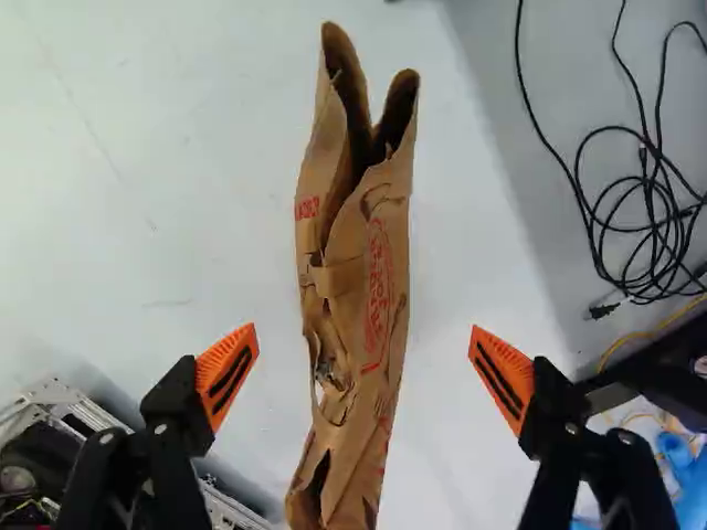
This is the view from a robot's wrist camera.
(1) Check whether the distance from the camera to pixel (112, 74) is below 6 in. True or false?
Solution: false
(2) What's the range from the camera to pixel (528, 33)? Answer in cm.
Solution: 43.8 cm
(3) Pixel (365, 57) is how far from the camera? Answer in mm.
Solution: 417 mm
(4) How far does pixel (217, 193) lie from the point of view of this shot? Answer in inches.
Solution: 16.9 in
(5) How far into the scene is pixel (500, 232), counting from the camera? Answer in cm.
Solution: 49.9 cm
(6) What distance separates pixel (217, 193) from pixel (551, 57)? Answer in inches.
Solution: 24.5 in
